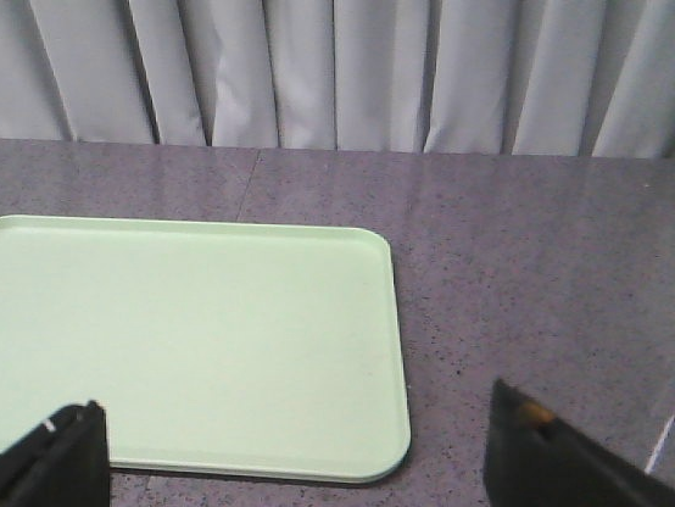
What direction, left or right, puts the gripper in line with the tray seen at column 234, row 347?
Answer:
left
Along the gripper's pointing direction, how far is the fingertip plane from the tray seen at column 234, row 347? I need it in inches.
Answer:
around 11.2 in
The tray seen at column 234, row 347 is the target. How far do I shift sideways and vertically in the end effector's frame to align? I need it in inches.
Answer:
left by 1.5 in; down by 4.9 in
